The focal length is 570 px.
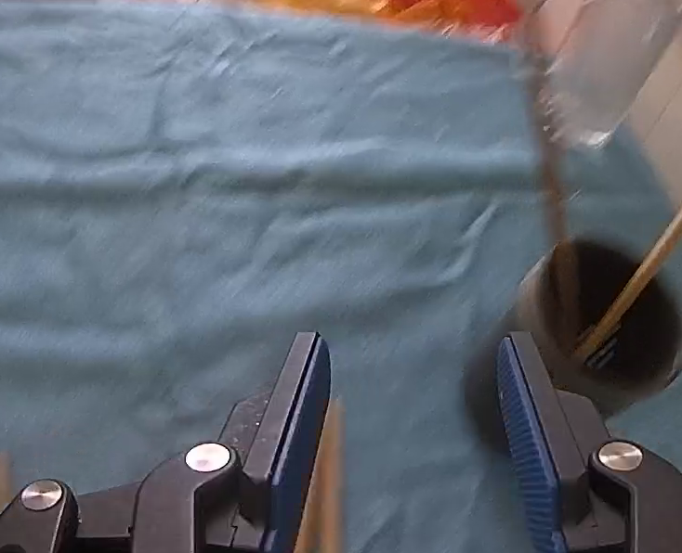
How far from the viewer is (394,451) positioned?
28.0 cm

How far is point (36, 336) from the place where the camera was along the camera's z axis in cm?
27.0

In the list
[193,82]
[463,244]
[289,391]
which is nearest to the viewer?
[289,391]

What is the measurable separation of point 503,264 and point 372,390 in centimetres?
12.9

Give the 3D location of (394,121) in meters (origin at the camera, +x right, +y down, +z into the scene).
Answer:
(0.040, -0.118, 0.422)

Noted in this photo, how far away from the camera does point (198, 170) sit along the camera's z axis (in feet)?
1.156

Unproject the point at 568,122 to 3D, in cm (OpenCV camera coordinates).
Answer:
(19.3, -13.0, 44.9)

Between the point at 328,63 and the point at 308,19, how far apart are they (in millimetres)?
65

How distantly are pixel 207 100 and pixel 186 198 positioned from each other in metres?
0.093

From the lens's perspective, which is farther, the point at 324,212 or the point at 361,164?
the point at 361,164

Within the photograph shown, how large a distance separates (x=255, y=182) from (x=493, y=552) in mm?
256

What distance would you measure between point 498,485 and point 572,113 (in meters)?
0.319

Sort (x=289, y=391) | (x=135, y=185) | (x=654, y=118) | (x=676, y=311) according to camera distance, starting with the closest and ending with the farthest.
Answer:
1. (x=289, y=391)
2. (x=676, y=311)
3. (x=135, y=185)
4. (x=654, y=118)

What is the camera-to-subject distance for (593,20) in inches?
15.01

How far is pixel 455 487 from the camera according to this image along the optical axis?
0.273 meters

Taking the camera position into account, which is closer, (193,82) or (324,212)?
(324,212)

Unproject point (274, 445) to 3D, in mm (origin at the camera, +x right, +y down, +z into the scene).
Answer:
(-11, 27, 89)

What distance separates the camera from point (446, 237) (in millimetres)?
364

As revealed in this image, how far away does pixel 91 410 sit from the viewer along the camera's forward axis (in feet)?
0.844

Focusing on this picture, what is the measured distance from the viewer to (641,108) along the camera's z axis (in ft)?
2.017

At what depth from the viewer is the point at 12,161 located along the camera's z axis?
32.3 cm

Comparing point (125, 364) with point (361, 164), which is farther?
point (361, 164)

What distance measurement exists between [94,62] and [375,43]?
24.4 centimetres
